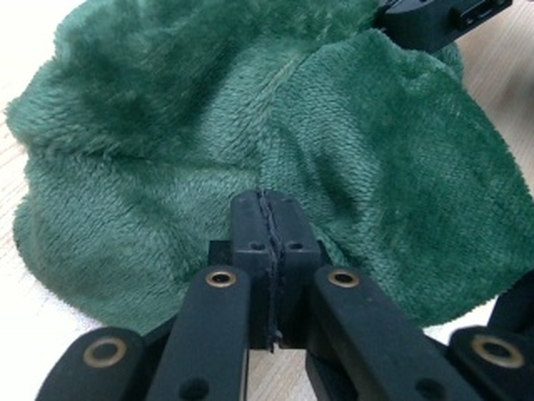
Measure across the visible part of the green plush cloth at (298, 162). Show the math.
Physical span ≈ 12.3 cm
Opposite edges: (26, 167), (513, 159)
Apparent span = sqrt((513 - 26)^2 + (167 - 159)^2) = 487 px
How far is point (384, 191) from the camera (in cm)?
9.0
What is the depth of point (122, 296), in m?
0.09
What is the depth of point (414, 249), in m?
0.09
